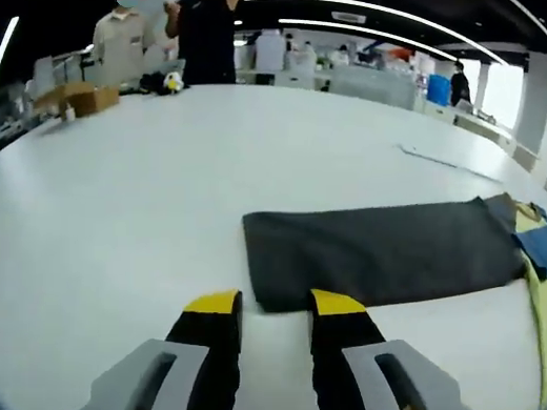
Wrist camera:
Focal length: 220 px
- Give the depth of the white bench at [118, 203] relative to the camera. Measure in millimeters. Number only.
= 198
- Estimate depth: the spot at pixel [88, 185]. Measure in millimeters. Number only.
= 224
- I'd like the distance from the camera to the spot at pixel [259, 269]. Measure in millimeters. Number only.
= 146
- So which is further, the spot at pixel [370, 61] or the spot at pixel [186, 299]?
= spot at pixel [370, 61]
